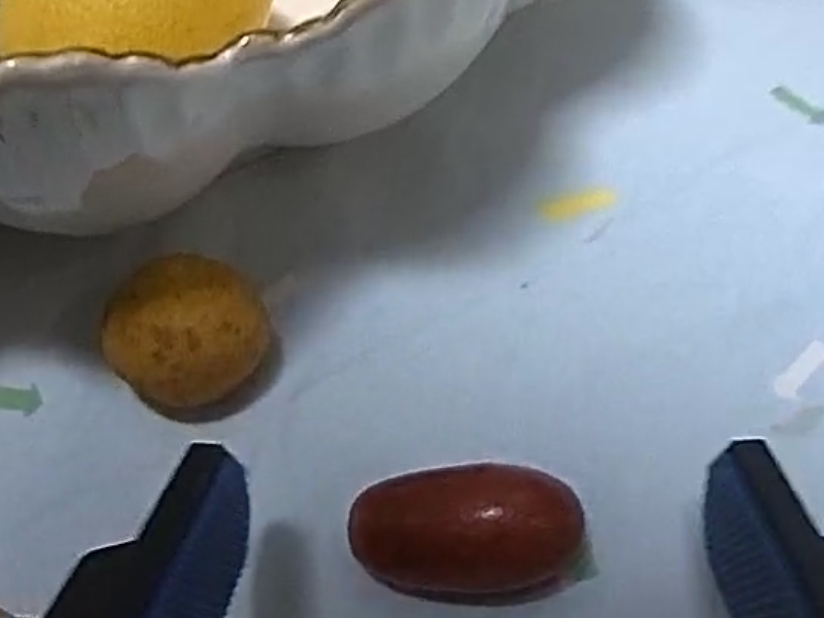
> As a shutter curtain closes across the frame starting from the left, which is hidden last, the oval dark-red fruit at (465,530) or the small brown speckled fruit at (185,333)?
the oval dark-red fruit
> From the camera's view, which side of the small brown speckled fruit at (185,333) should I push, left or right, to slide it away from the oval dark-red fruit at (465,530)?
right
